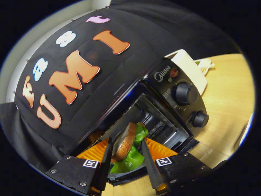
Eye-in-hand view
What's the camera depth reading for the cream-coloured appliance @ column 189, row 68 in mm?
Answer:
183 millimeters
how far between the sandwich @ column 126, row 141 and the black toaster oven @ column 179, row 81
(in mm)
Answer:
113 millimeters
Does the gap between the lens and the sandwich @ column 126, row 141 exceed 200 millimeters? Answer yes or no.
Answer:
No
How far does the camera sit from the spot at pixel column 57, row 64 in mm?
Answer:
478 millimeters
How long would a straight line from the lowered door @ column 184, row 144 to the cream-coloured appliance @ column 189, row 68 be in mm?
Answer:
205 millimeters
I'd like the distance from the camera to the lowered door @ column 184, row 144. (in mm)
Answer:
130 millimeters
Range to the spot at pixel column 101, row 52 in mm?
Answer:
527 millimeters
